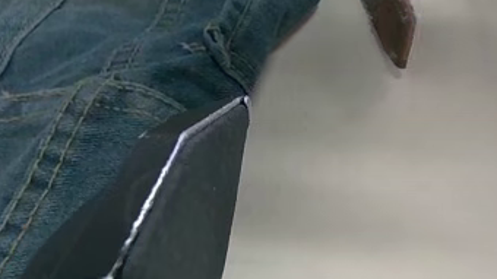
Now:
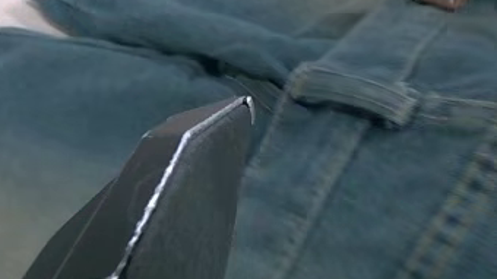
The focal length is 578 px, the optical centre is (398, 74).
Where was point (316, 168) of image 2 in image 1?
out of view
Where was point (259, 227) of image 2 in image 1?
out of view
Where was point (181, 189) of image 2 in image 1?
on the gripper
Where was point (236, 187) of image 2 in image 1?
on the gripper
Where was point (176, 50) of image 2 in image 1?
out of view
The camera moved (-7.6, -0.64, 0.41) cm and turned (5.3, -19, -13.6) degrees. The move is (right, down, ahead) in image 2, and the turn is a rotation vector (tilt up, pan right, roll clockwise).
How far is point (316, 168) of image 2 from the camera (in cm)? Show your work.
Match in image 1: out of view, so can't triangulate
Estimated depth ≈ 22.8 cm
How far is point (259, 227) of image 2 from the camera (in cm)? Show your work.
Match in image 1: out of view, so can't triangulate
Estimated depth ≈ 21.0 cm
